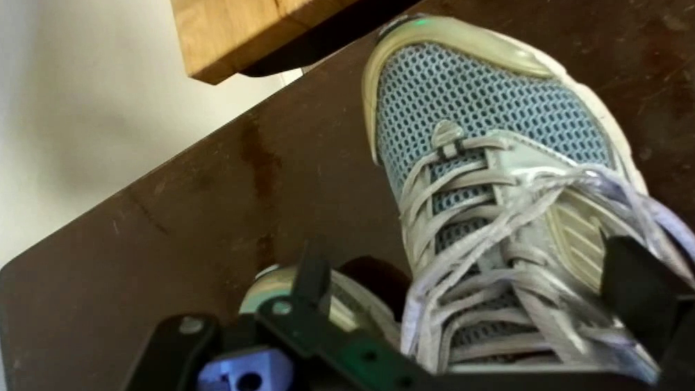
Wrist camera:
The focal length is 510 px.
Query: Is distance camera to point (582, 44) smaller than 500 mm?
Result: yes
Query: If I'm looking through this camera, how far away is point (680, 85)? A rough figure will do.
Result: Somewhere near 223 mm.
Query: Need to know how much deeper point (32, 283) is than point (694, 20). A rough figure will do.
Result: I'd say 272 mm.
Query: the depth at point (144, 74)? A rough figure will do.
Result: Maybe 893 mm.
